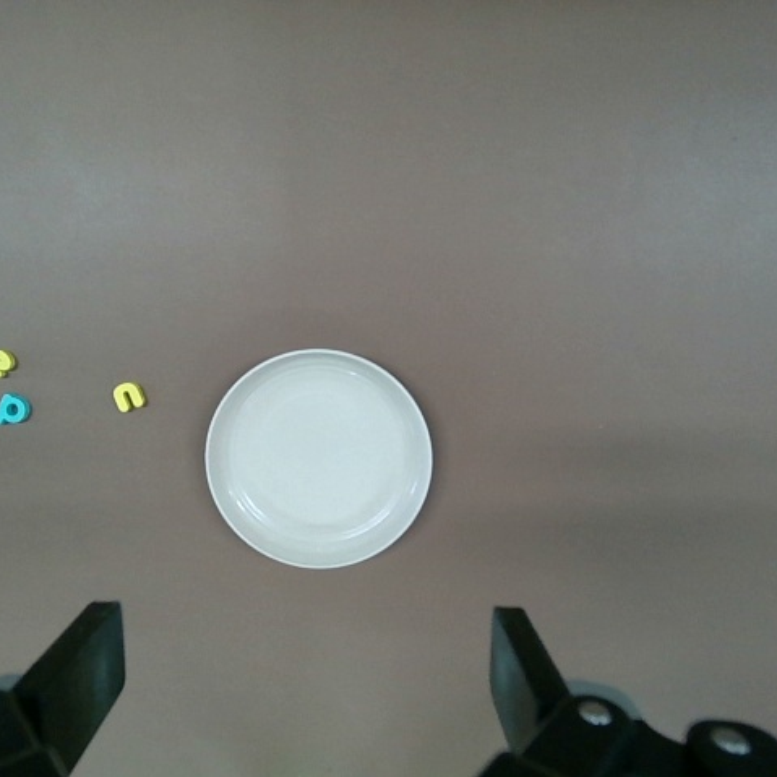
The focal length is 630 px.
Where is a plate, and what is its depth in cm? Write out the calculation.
Pixel: (320, 453)
Opposite edges: (206, 458), (432, 458)
Apparent size = 432 − 206 = 226 px
Actual size ≈ 19.9 cm
Depth = focal length × actual size / apparent size = 630 × 19.9 / 226 = 55.5 cm
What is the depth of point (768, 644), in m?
0.589
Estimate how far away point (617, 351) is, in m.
0.550
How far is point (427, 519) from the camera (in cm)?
58.0
